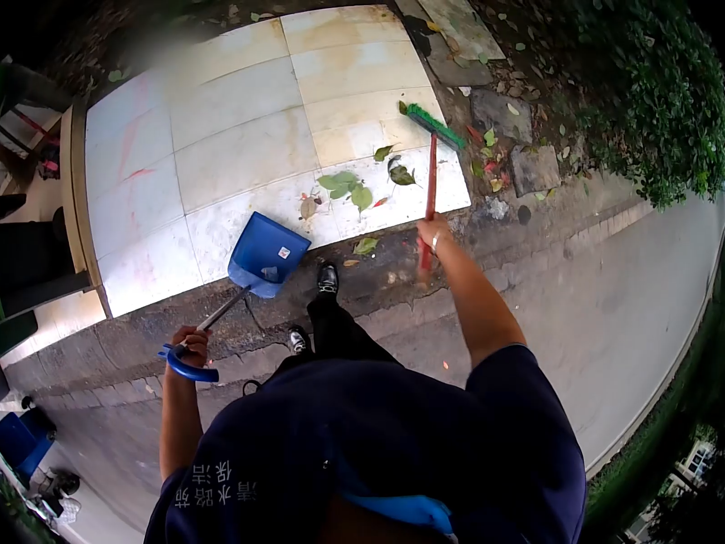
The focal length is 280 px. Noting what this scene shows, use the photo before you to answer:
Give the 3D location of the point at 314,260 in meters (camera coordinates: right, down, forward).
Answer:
(-0.192, -0.044, 1.104)

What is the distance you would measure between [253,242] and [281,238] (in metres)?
0.110

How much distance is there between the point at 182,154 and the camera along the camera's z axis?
0.915 metres

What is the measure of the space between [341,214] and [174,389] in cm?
85.5

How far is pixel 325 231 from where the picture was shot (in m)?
1.059

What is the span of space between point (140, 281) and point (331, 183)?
933 mm

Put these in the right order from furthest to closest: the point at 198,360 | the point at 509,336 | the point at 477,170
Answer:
the point at 477,170, the point at 198,360, the point at 509,336

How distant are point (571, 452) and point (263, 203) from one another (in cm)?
110.7

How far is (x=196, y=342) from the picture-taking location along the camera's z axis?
0.414 metres

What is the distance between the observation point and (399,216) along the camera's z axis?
109.4 cm

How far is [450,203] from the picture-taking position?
1126 millimetres

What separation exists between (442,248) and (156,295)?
113.2cm

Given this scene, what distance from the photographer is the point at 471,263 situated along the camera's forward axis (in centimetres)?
41.0

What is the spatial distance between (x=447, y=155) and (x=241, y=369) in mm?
1353

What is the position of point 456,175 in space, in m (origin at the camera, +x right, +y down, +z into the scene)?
(0.411, -0.420, 1.116)

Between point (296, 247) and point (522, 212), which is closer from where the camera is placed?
point (296, 247)

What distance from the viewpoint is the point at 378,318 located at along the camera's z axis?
1.267 metres

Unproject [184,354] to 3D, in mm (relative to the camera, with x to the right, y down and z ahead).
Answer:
(-293, 136, 378)

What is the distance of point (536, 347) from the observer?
158.8cm

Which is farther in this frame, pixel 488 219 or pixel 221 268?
pixel 488 219

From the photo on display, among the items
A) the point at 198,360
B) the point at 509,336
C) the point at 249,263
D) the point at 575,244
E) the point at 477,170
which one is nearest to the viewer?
the point at 509,336

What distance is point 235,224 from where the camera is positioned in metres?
0.990

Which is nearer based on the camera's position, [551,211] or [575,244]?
[551,211]
